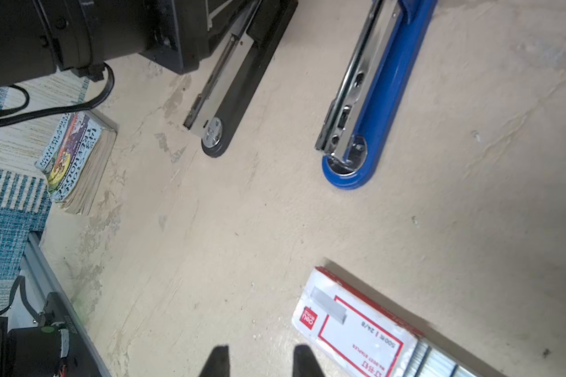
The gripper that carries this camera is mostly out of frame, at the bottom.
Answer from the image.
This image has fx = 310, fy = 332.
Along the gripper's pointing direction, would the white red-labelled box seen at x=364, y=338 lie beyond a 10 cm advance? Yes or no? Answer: No.
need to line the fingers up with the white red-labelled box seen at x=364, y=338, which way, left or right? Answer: Right.
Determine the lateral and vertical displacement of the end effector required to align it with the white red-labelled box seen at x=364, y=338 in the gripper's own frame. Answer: Right: 6.0 cm, then down: 6.0 cm.
